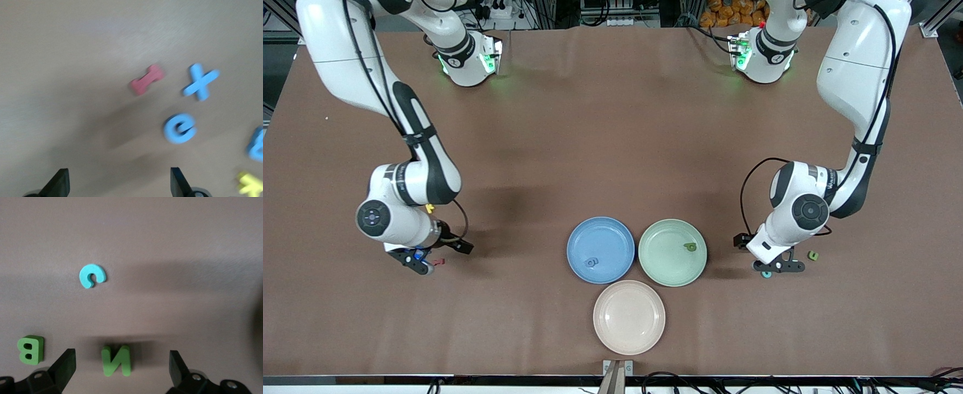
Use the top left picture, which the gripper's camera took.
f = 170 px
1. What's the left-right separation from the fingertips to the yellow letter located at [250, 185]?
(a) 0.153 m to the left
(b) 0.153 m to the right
(b)
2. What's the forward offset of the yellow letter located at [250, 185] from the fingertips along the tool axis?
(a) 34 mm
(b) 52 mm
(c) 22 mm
(a)
